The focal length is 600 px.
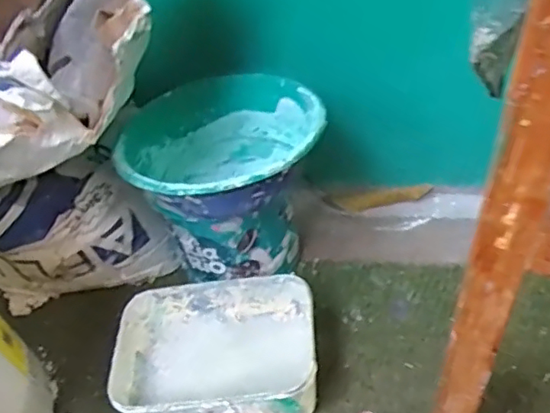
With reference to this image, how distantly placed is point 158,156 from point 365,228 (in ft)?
0.956

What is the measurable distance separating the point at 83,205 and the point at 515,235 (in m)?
0.478

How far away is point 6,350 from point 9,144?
244 mm

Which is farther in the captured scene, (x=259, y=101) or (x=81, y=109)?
(x=259, y=101)

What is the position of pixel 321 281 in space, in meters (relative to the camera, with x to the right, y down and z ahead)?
(0.058, 0.092, 0.728)

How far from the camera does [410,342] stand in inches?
25.27

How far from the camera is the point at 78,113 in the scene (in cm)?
52.0

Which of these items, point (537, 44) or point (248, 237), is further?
point (248, 237)

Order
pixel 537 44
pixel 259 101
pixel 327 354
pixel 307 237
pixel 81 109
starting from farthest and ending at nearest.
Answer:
pixel 307 237, pixel 259 101, pixel 327 354, pixel 81 109, pixel 537 44

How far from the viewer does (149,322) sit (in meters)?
0.673

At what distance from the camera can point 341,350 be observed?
0.652 m

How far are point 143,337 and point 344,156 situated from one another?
1.233ft

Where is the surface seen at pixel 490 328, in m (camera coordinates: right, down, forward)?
(0.136, 0.077, 0.364)

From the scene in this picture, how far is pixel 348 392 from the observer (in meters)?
0.618

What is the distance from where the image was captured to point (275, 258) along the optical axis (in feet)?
2.304

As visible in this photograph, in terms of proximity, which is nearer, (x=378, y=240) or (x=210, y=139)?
(x=210, y=139)

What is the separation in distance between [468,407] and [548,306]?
268mm

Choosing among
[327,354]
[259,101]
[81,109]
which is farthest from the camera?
[259,101]

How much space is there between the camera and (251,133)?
69.2cm

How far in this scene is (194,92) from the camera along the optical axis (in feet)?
2.255

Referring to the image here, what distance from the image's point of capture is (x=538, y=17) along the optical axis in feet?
0.764

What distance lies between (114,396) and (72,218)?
190 millimetres

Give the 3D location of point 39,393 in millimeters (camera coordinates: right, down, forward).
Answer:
(-248, 200, 650)
